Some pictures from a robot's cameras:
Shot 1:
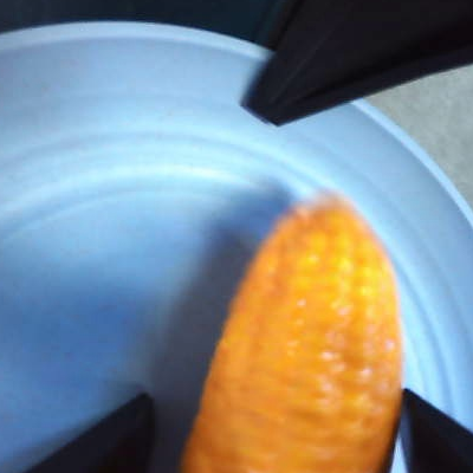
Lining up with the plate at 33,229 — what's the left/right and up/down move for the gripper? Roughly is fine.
0.06 meters to the left, 0.04 meters up

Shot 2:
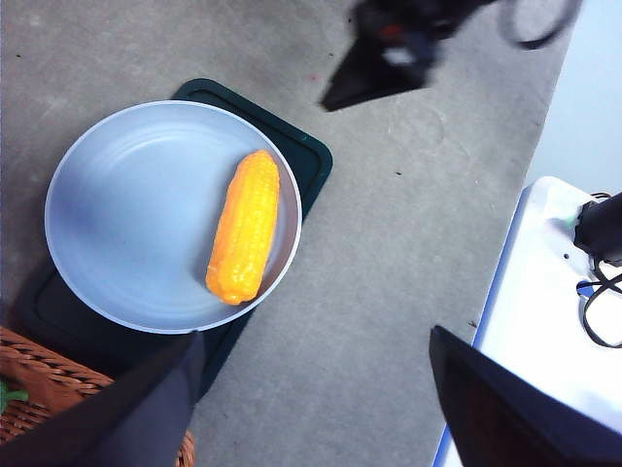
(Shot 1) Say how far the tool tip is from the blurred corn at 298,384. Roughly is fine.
0.02 meters

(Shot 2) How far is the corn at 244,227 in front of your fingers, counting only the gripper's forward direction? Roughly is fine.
0.23 meters

